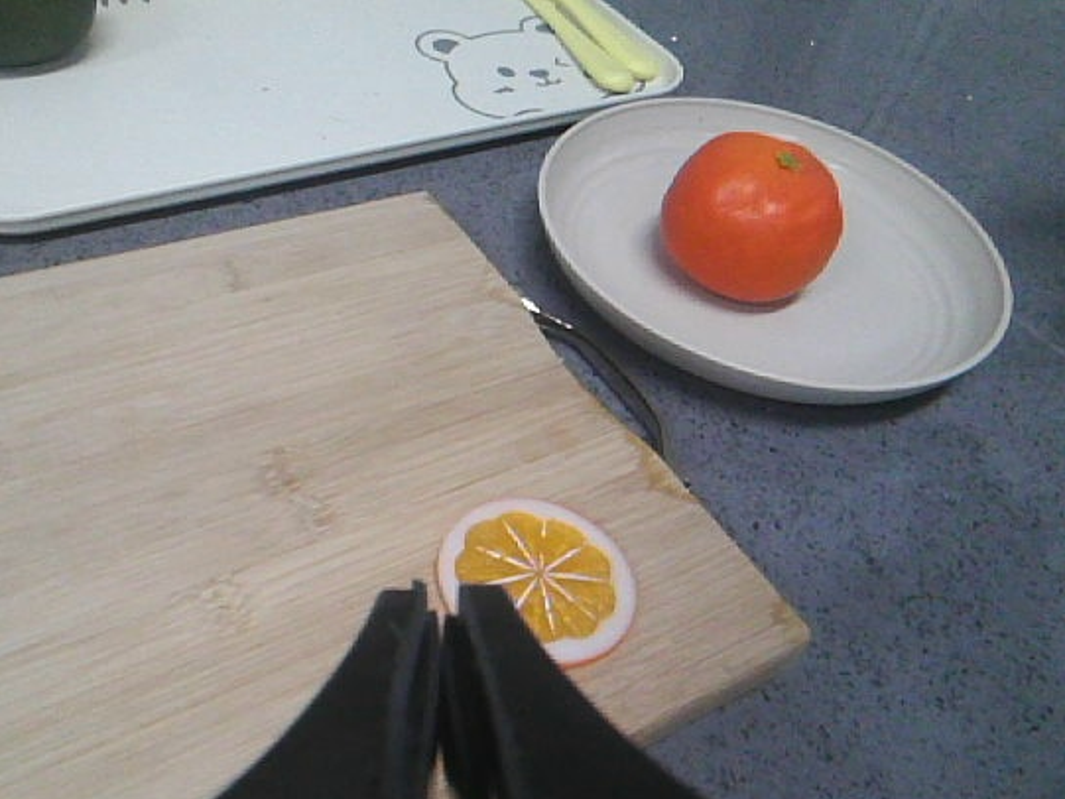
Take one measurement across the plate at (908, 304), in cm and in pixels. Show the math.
Physical span ≈ 19.1 cm
Edges: (540, 176), (1004, 330)
Apparent span = sqrt((1004 - 540)^2 + (330 - 176)^2) = 489 px
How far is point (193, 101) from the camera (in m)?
0.458
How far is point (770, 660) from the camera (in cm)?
27.7
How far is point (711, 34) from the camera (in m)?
0.583
